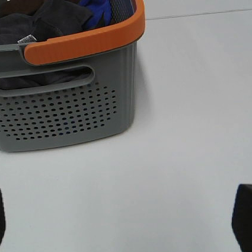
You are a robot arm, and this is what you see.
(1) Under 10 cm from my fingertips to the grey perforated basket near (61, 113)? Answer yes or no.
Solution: No
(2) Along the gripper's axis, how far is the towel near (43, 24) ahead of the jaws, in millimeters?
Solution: About 423 mm, forward only.
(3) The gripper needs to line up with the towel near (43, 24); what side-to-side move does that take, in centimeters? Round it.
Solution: From here, 12 cm to the left.
